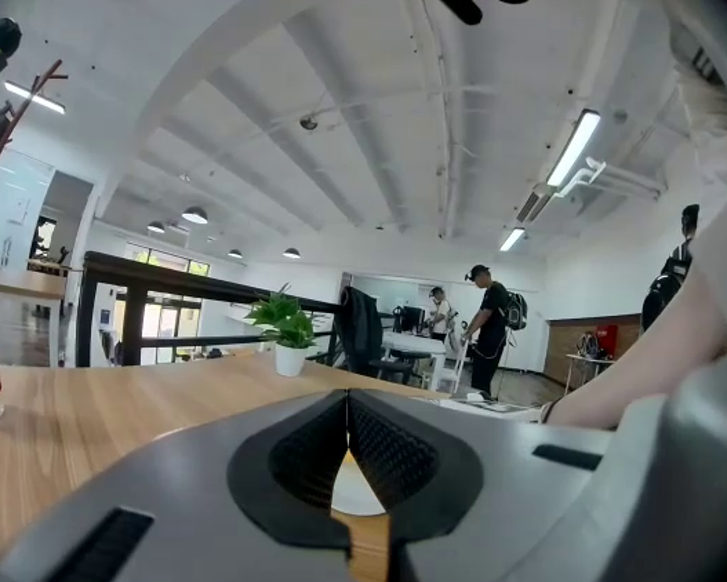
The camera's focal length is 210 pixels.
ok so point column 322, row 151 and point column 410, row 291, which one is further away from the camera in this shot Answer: Point column 410, row 291.
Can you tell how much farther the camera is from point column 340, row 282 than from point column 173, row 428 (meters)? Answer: 5.73 m.
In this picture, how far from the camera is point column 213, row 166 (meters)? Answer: 3.44 m.
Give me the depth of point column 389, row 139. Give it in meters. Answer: 2.81 m.
